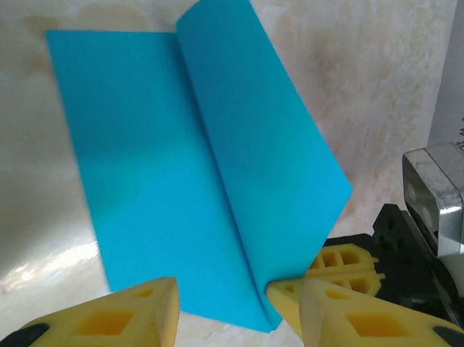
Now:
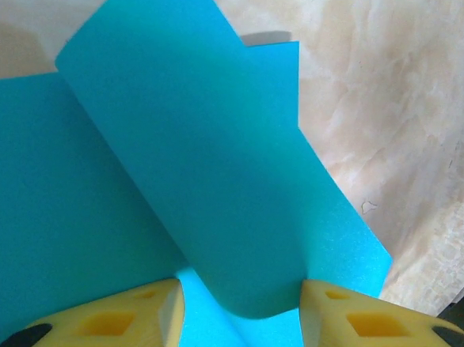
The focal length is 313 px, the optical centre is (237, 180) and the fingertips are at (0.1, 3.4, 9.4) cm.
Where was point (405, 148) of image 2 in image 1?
[331, 124]
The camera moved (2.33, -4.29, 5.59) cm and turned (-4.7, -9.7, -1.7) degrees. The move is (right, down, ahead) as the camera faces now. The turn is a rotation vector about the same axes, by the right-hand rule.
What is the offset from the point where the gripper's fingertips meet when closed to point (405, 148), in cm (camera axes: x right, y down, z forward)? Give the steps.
Match in image 1: (331, 124)
Lens distortion: small
Corrected for the turn = (331, 124) rotated by (4.7, 9.7, 1.7) degrees = (397, 96)
Disparity in y = 96 − 148 = -52 px
Pixels from centre = 96 − 180 = -84 px
Depth = (focal length × move down − pixels from centre × move ahead) / disparity = (313 × (-4.29) − (-84) × 5.59) / (-52) = (-1342.77 − (-469.56)) / (-52) = -873.21 / (-52) = 16.8 cm
Right of the camera = (x − centre x) × depth / focal length = (405 − 237) × 16.8 / 313 = 9.0 cm
Down from the camera = (y − centre y) × depth / focal length = (148 − 180) × 16.8 / 313 = -1.7 cm
Offset = (right, down, depth) − fingertips = (9.0, -1.7, 16.8) − (0.1, 3.4, 9.4) = (8.9, -5.1, 7.4) cm
Between the fingers? no
